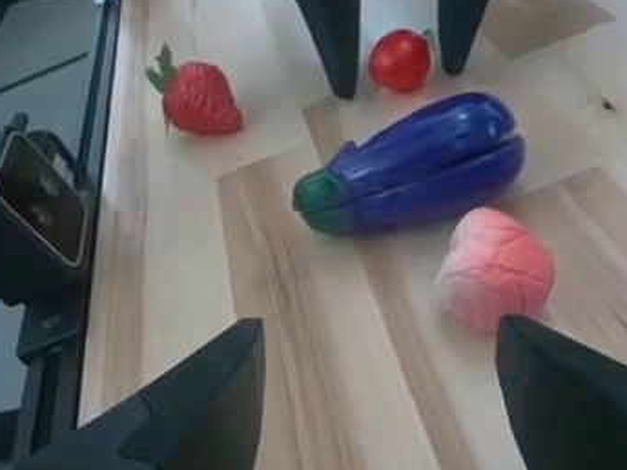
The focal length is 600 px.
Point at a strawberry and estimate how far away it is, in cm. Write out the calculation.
Position in the image: (201, 112)
Endpoints: (162, 105), (225, 77)
Apparent span = sqrt((225 - 162)^2 + (105 - 77)^2) = 69 px
Actual span: about 3.0 cm
Depth = focal length * actual span / apparent span = 600 * 3.0 / 69 = 26.1 cm
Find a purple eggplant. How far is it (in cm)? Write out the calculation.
Position in the image: (436, 166)
Endpoints: (307, 223), (515, 126)
Apparent span = sqrt((515 - 307)^2 + (223 - 126)^2) = 230 px
Actual span: about 7.0 cm
Depth = focal length * actual span / apparent span = 600 * 7.0 / 230 = 18.3 cm
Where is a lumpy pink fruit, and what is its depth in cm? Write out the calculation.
Position in the image: (496, 275)
Endpoints: (471, 325), (522, 224)
Apparent span = sqrt((522 - 471)^2 + (325 - 224)^2) = 113 px
Actual span: about 2.8 cm
Depth = focal length * actual span / apparent span = 600 * 2.8 / 113 = 14.9 cm
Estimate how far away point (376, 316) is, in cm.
17.2
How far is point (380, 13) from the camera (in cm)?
30.5
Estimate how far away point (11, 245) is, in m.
0.19
